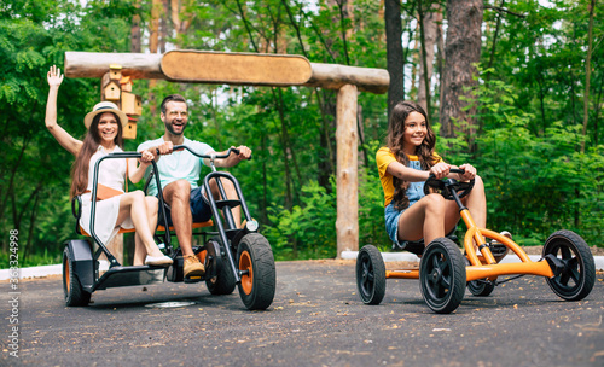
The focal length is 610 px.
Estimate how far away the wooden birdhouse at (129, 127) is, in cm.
736.7
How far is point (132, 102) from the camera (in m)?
7.47
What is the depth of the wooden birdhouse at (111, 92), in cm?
734.4
